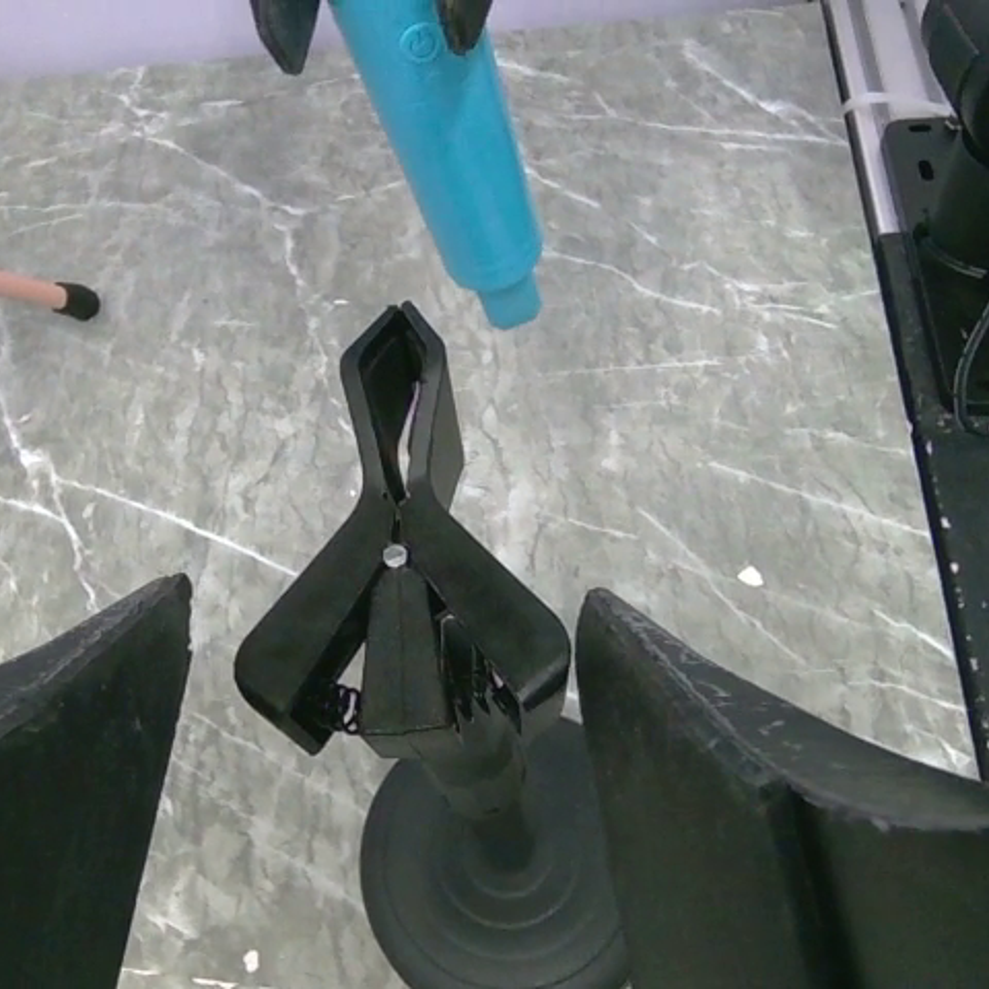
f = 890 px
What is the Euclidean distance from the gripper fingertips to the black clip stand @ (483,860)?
Roughly 20 cm.
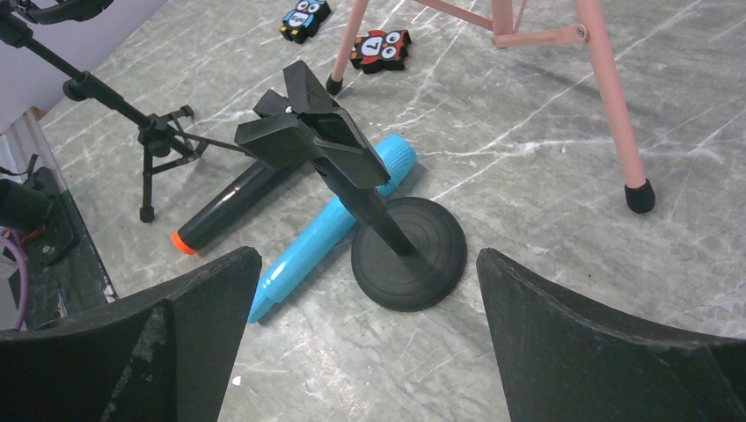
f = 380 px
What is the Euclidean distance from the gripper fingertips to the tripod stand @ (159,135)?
Roughly 40 cm.
